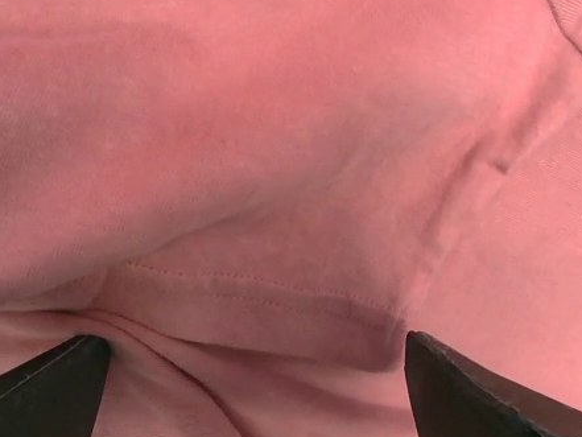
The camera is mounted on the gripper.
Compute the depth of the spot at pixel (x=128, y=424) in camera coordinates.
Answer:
about 5.8 inches
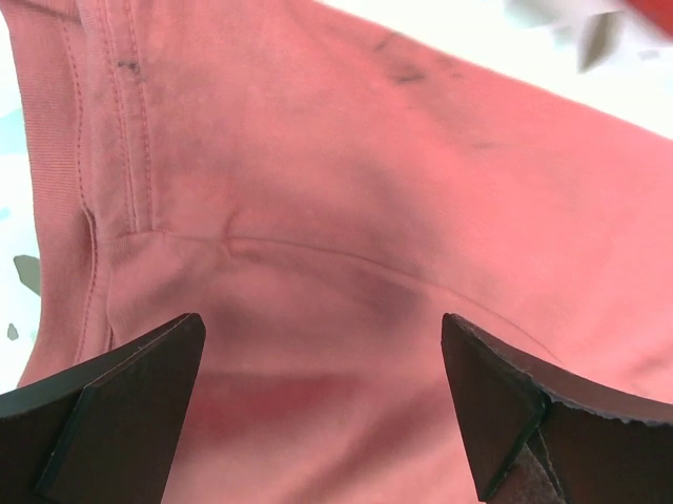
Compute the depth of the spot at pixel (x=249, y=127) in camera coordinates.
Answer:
about 5.8 inches
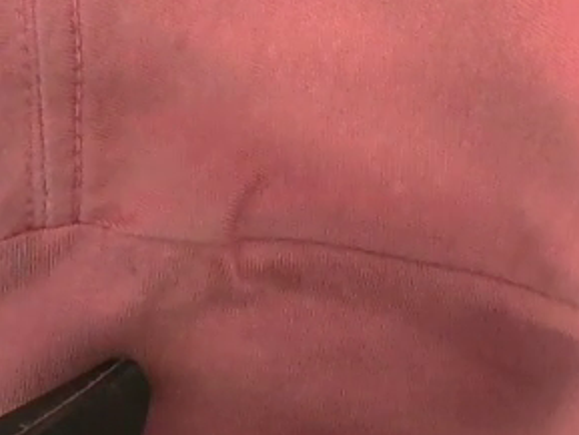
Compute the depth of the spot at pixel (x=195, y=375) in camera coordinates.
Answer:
about 5.8 inches
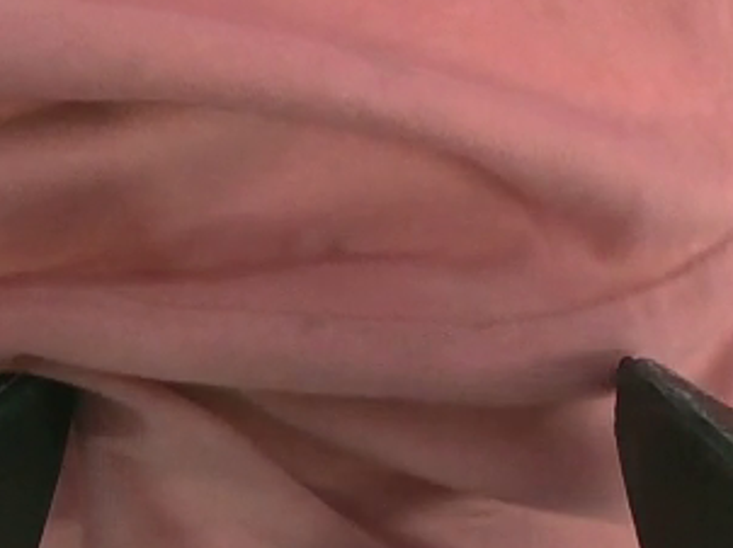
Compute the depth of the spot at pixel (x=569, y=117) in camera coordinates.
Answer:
about 5.9 inches
